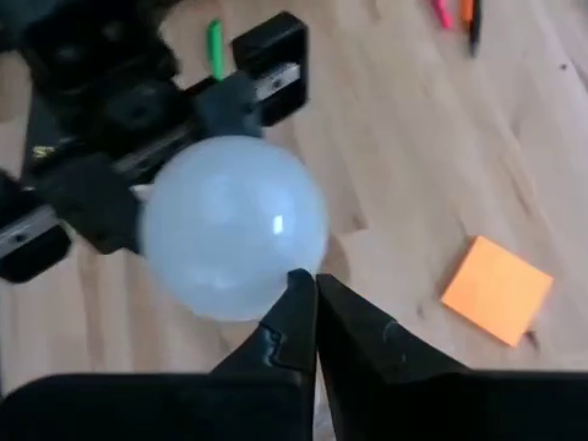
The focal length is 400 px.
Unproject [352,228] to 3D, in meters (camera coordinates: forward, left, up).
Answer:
(0.407, -0.059, -0.008)

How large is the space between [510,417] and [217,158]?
107 millimetres

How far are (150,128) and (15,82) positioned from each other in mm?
426

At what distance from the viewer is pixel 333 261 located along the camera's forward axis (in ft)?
1.313

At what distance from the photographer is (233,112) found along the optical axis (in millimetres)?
173

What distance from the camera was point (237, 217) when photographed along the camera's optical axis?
4.82 inches

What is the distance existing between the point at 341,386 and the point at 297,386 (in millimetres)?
46

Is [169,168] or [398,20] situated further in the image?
[398,20]

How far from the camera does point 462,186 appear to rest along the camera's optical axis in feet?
1.347

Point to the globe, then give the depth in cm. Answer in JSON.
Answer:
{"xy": [233, 227], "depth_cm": 12.2}

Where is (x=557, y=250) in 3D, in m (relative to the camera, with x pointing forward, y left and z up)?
(0.390, -0.255, -0.029)

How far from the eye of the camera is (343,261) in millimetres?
400

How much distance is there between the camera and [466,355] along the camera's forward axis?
37.2 cm

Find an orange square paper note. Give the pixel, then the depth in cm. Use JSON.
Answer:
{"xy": [495, 290], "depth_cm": 37.8}

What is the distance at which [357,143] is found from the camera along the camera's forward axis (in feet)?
1.405

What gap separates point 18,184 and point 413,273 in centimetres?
33.5

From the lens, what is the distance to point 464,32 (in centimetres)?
45.2

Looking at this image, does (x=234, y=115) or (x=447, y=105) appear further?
(x=447, y=105)

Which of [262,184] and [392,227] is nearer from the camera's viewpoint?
[262,184]
